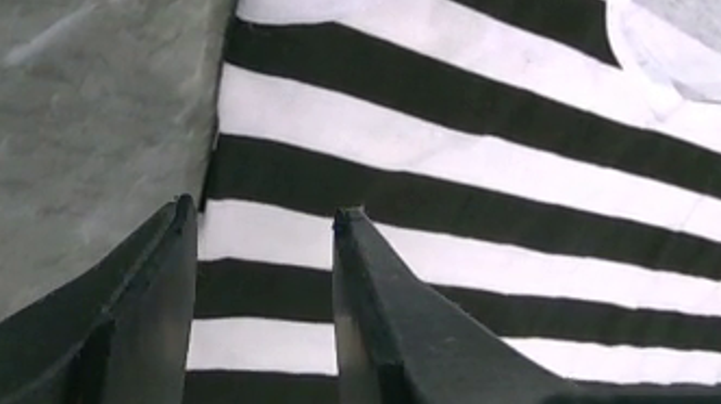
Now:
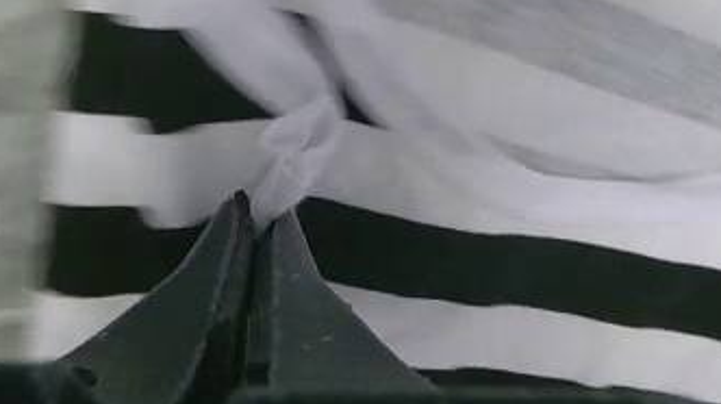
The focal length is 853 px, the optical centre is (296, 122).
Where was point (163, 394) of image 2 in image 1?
on the gripper
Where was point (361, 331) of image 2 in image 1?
on the gripper
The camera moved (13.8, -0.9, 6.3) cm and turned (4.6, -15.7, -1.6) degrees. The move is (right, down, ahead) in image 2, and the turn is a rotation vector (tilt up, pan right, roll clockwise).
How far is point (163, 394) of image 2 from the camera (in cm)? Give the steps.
In image 1: it moves with the camera, so can't triangulate
Estimated depth: about 7.0 cm
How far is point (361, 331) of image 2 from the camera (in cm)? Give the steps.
In image 1: it moves with the camera, so can't triangulate
Estimated depth: about 9.0 cm
